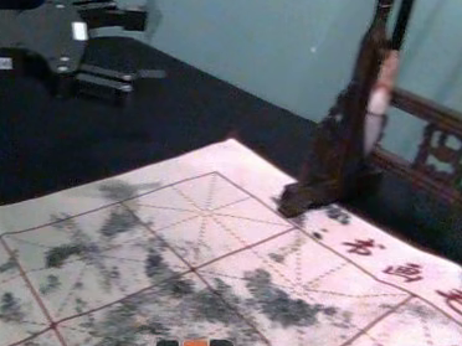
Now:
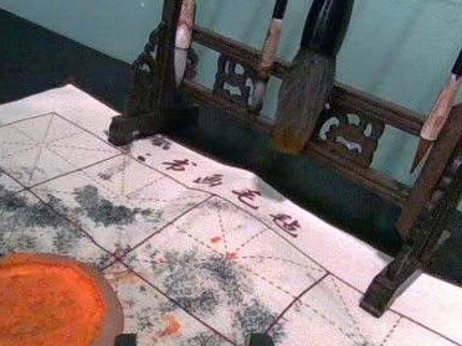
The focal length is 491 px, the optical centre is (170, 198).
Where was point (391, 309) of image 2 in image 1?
out of view
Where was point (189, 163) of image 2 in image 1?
[375, 245]
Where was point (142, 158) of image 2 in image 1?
[318, 235]
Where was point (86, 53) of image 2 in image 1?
[245, 100]
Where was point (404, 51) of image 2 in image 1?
out of view
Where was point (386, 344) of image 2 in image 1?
out of view
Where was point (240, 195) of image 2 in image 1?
[448, 298]
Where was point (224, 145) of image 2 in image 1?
[415, 222]
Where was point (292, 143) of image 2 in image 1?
out of view
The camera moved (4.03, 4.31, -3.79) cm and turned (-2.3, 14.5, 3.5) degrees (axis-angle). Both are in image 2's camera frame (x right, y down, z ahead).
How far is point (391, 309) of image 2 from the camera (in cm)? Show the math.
Match in image 1: out of view, so can't triangulate
Depth ≈ 29.9 cm
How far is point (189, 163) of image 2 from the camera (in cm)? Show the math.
Match in image 1: (375, 245)
Lens distortion: small
Corrected for the turn = (375, 245) rotated by (2.3, -14.5, -3.5) degrees = (242, 215)
Parallax in x = 242 − 189 = 53 px
Pixels from centre = 242 − 170 = 72 px
Depth = (focal length × move right − pixels from centre × move ahead) ÷ parallax = (491 × 4.03 − 72 × (-3.79)) ÷ 53 = (1978.73 − (-272.88)) ÷ 53 = 2251.61 ÷ 53 = 42.5 cm
